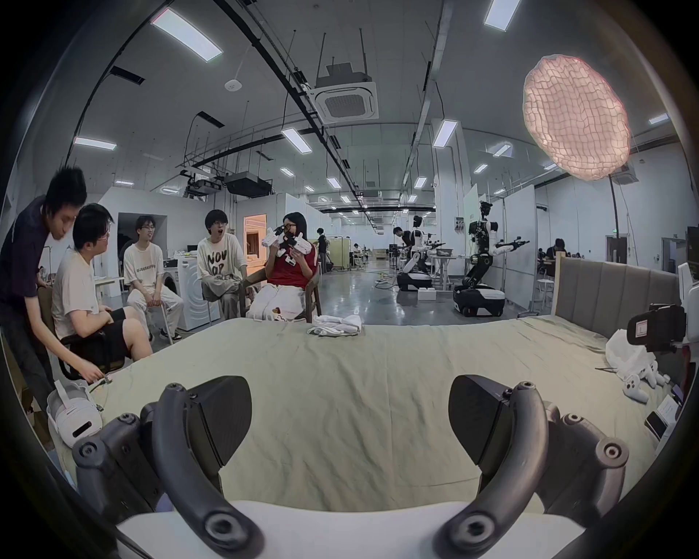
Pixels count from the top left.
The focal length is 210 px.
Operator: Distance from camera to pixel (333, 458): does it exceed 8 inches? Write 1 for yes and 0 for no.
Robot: 1
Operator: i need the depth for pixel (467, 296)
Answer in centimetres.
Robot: about 235.1 centimetres
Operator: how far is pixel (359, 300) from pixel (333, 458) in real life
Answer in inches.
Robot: about 132.1 inches
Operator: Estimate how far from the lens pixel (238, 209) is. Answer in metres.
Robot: about 6.921 metres
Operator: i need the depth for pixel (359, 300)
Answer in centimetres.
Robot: about 363.2 centimetres
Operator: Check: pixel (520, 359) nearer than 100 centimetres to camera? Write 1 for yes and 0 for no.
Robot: 1
